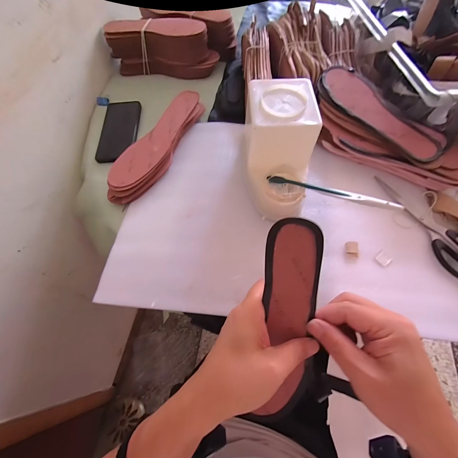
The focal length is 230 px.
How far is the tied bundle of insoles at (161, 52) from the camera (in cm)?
56.0
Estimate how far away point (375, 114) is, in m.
0.40
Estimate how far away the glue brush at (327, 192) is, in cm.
34.1
